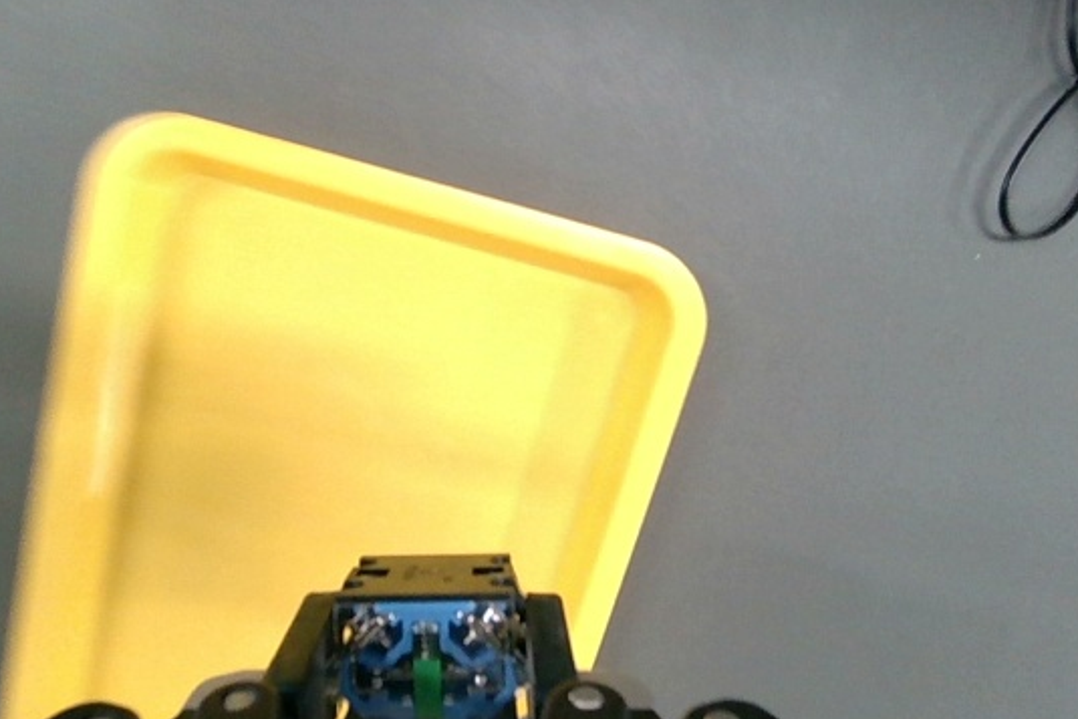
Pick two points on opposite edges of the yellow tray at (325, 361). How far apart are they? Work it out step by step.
Actual span: about 26.7 cm
Opposite edges: (44, 418), (639, 523)
Span in pixels = sqrt((639 - 44)^2 + (523 - 418)^2) = 604 px
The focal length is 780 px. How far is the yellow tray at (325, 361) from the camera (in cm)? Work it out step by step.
Depth = focal length * actual span / span in pixels = 780 * 26.7 / 604 = 34.5 cm
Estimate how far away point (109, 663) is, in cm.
39.3
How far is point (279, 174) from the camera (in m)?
0.320
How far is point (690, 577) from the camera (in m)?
0.393
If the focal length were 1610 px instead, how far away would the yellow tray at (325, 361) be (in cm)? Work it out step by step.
Depth = focal length * actual span / span in pixels = 1610 * 26.7 / 604 = 71.2 cm
